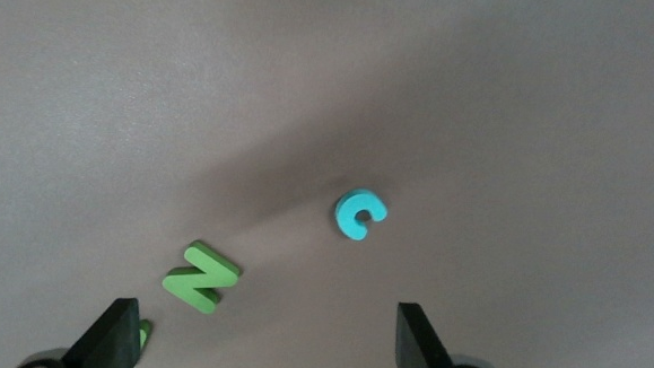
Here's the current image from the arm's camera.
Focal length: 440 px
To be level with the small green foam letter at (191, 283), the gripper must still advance 7 cm.
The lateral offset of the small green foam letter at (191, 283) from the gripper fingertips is 5 cm to the left.
